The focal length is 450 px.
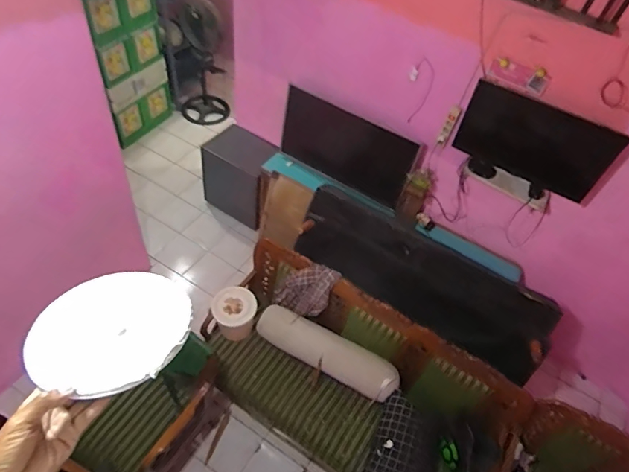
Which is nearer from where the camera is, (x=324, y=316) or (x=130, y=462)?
(x=130, y=462)

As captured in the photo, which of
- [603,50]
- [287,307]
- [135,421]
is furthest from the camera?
[287,307]

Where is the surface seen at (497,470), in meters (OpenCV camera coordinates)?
(0.976, 1.253, 2.379)

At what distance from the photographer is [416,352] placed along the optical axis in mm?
2473

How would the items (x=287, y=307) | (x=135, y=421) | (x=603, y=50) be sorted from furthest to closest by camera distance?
(x=287, y=307), (x=135, y=421), (x=603, y=50)

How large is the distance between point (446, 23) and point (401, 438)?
2.268m

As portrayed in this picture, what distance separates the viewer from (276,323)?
110.90 inches

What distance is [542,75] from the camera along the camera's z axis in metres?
2.287

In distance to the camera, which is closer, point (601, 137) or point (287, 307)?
point (601, 137)

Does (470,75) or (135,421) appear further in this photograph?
(470,75)

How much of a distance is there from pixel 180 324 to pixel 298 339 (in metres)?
2.292

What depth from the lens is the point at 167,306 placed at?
1.824ft

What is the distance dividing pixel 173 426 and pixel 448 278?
176.0 cm

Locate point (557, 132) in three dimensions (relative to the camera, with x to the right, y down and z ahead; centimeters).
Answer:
(130.9, -56.0, 240.8)

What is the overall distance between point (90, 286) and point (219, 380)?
231.1cm

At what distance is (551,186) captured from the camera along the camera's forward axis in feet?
8.582

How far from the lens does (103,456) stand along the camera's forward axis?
2.232m

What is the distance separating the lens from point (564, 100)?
2.283 m

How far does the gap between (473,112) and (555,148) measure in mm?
498

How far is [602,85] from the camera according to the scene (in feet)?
7.092

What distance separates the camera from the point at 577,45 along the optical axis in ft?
7.005

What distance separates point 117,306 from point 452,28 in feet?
8.230

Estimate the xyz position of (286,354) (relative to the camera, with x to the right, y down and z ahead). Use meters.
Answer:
(-0.175, 0.736, 2.764)
